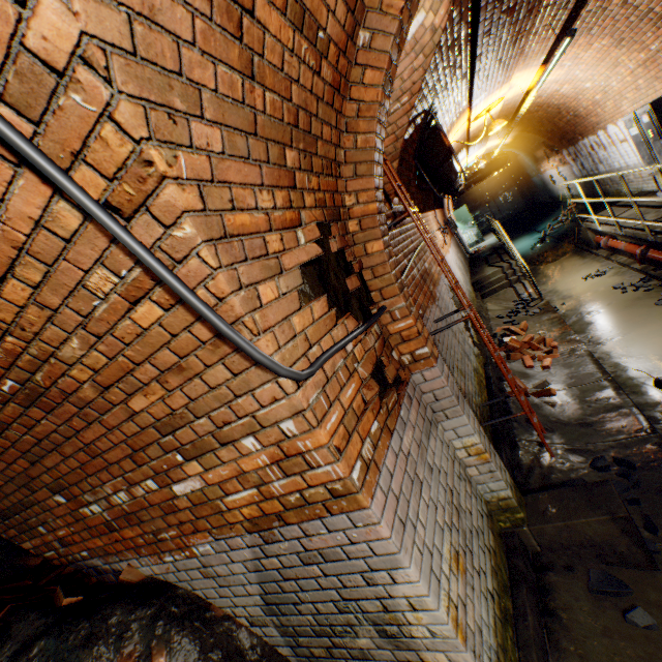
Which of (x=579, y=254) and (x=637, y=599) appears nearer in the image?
(x=637, y=599)

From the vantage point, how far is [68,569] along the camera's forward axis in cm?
304

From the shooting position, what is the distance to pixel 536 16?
4.55 m

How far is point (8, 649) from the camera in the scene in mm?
2168

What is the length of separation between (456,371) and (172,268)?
11.6 feet

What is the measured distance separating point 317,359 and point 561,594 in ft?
8.72

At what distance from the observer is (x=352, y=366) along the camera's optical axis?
6.17 ft

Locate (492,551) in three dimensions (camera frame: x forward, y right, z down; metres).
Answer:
(2.44, 1.19, 1.63)

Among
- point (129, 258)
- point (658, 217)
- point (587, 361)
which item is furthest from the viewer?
point (658, 217)

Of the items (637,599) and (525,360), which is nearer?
(637,599)

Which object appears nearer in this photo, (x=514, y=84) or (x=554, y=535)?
(x=554, y=535)

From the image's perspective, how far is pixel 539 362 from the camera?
5.71m

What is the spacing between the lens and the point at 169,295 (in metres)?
1.23

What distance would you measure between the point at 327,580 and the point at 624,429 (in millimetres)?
3790

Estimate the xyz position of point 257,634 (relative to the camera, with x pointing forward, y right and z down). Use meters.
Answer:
(2.30, -0.51, 2.11)

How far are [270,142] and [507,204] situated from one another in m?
24.9

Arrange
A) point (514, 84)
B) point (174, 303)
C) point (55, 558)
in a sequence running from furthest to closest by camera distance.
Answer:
1. point (514, 84)
2. point (55, 558)
3. point (174, 303)

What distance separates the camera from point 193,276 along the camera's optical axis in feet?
3.81

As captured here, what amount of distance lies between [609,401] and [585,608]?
8.97ft

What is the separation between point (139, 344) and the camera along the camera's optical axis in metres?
1.42

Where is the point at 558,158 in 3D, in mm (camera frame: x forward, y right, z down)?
(13094, 8981, -6813)

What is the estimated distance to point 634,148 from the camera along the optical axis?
25.5ft

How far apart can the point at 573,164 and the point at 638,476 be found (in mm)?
12907
